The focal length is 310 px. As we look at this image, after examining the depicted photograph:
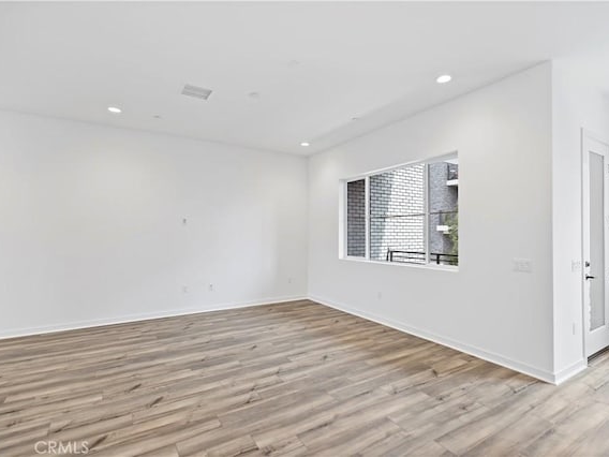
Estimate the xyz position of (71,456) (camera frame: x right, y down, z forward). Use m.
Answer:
(-1.41, 1.38, 1.92)

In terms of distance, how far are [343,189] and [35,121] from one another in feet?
15.2

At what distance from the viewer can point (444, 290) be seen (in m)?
3.70

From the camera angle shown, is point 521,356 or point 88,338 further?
point 88,338

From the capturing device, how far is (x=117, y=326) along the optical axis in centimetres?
459

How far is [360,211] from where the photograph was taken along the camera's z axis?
219 inches

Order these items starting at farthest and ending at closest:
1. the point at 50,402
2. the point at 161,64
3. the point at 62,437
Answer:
the point at 161,64
the point at 50,402
the point at 62,437

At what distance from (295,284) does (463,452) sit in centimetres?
458

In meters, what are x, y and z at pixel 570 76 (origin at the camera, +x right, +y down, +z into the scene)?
(2.60, -1.48, 2.96)

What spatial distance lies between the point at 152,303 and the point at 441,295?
429cm

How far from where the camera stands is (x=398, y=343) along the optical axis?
376 centimetres

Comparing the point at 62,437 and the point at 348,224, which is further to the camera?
the point at 348,224

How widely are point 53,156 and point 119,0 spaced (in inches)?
128

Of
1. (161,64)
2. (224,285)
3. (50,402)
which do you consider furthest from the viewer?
(224,285)

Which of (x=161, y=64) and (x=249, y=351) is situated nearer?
(x=161, y=64)

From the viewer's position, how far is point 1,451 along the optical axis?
6.44 feet

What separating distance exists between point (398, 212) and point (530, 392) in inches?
112

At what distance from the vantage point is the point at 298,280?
6353mm

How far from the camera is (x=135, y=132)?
4957 millimetres

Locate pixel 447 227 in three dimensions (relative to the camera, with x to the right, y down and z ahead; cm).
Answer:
(184, -1, 394)

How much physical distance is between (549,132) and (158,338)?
193 inches

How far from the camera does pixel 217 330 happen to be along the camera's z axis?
436 cm

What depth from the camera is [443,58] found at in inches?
110
